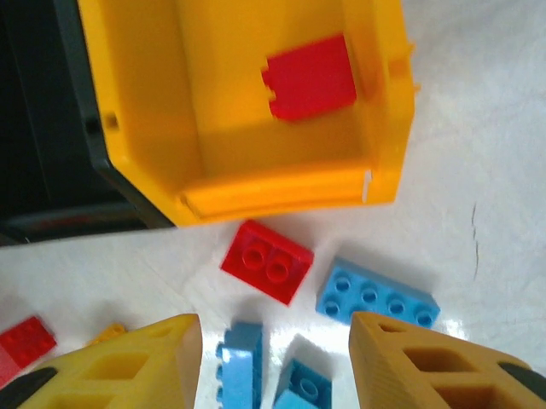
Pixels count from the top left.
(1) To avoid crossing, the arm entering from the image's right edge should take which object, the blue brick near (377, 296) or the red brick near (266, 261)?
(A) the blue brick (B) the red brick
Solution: A
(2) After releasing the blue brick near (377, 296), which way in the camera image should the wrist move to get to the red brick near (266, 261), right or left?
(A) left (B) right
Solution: A
